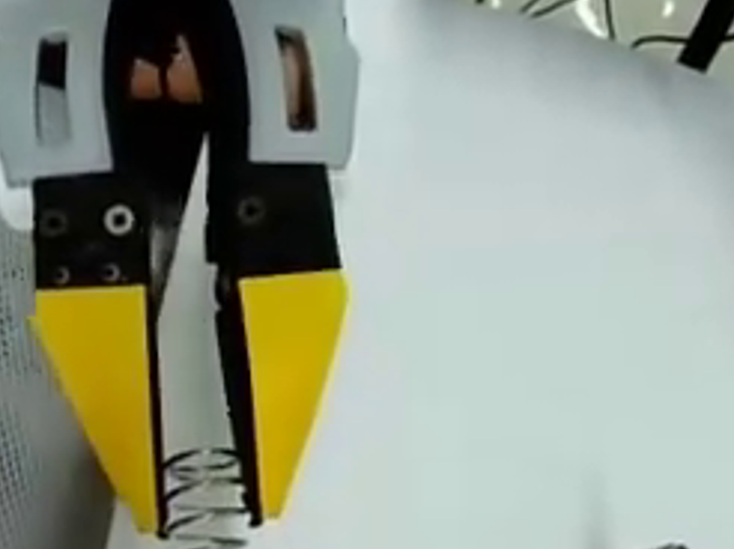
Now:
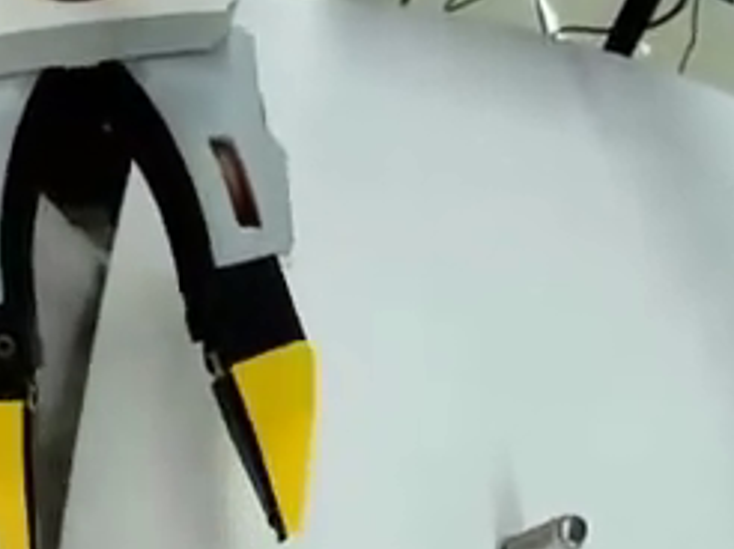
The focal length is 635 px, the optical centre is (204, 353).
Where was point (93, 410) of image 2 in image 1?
hidden
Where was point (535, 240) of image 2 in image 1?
[622, 249]
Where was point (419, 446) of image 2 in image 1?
[505, 461]
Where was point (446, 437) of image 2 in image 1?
[533, 453]
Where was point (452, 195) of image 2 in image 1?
[538, 197]
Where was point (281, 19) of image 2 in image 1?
[359, 8]
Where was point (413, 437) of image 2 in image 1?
[499, 451]
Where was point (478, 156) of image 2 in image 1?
[564, 159]
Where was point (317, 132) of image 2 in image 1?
[399, 123]
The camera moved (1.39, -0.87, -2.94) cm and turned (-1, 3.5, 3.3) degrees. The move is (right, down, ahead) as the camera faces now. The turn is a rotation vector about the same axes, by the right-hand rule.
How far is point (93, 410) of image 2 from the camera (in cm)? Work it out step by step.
In image 1: hidden, so can't triangulate
Depth ≈ 28.6 cm
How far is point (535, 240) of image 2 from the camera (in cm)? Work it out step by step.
In image 1: (622, 249)
Lens distortion: too large to triangulate
Depth ≈ 33.5 cm
